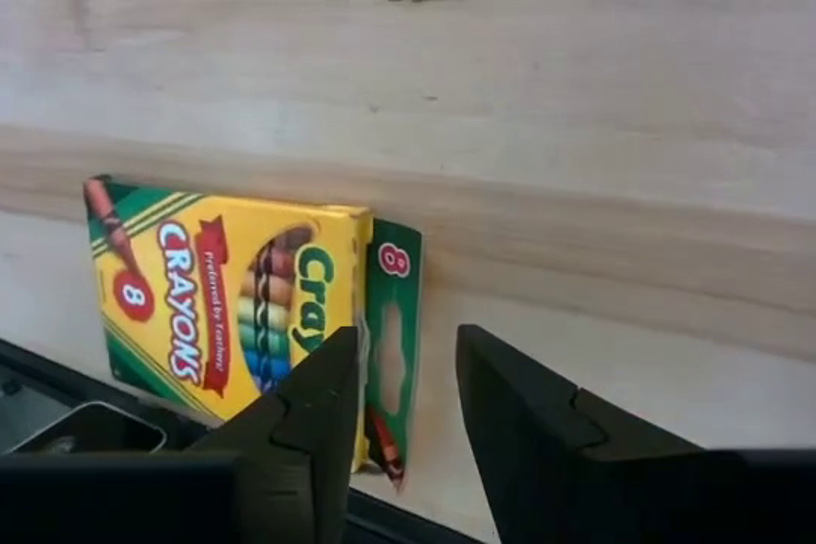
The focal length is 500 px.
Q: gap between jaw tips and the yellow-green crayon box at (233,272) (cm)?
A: 5.7
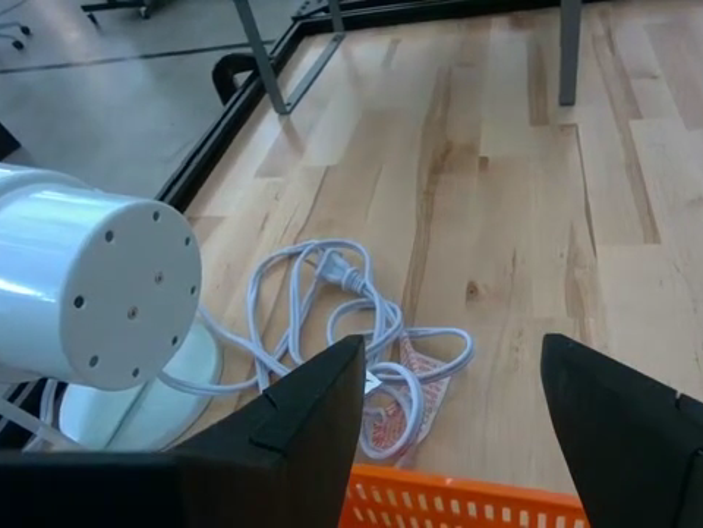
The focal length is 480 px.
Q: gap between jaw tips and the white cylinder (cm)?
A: 16.4
